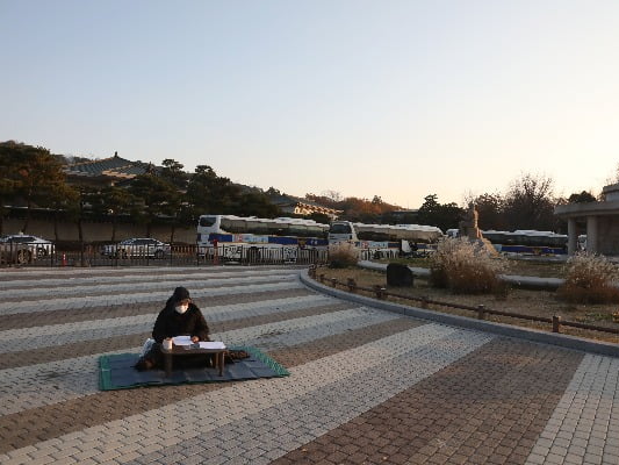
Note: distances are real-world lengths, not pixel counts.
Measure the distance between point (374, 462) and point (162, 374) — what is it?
10.1ft

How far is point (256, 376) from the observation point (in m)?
6.12

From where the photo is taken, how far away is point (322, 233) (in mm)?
35059

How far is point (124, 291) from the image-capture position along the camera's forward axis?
1399cm

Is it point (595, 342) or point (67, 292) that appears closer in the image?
point (595, 342)

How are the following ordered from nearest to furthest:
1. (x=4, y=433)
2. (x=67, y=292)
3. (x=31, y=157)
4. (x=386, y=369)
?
(x=4, y=433)
(x=386, y=369)
(x=67, y=292)
(x=31, y=157)

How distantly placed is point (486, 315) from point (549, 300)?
3.15m

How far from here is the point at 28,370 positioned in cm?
619

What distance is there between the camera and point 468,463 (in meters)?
3.97

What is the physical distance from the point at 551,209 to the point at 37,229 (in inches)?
2245

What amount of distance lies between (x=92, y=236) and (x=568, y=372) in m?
36.8

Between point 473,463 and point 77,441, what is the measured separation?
3.28m

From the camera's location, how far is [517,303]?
12.1 metres

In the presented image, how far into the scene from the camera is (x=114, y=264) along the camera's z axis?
22736 mm

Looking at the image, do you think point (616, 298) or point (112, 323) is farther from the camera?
point (616, 298)

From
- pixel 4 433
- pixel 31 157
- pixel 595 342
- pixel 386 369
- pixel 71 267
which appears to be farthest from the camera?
pixel 31 157

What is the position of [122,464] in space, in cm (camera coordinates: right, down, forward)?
(-143, 177, 375)

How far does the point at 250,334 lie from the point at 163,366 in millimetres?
2742

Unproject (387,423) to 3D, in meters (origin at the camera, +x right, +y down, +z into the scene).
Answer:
(0.75, 1.84, 4.73)

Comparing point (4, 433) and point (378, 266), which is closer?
point (4, 433)

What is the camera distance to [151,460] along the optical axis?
3.83 m

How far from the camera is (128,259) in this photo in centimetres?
2643

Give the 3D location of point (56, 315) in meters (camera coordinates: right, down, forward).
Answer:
(-5.20, 1.71, 10.10)
